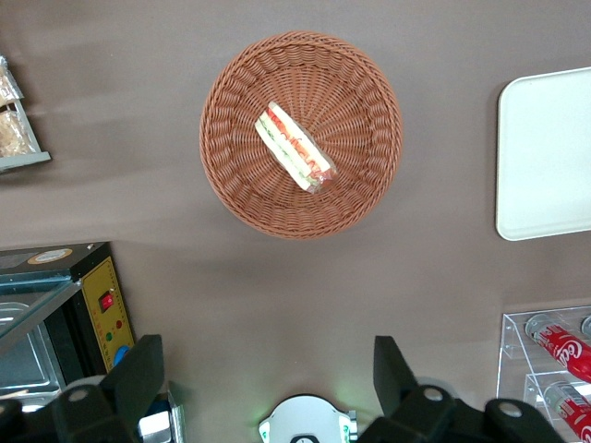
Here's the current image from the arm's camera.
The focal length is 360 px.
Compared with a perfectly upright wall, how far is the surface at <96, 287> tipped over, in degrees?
2°
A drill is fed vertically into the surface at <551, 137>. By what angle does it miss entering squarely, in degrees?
0°
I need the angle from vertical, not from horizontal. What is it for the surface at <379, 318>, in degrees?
90°
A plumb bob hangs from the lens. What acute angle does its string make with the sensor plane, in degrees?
73°
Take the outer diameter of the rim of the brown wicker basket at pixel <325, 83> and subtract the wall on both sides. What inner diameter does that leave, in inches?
10.8 inches
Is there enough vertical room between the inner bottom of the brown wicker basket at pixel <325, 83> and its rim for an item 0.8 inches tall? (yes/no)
Yes
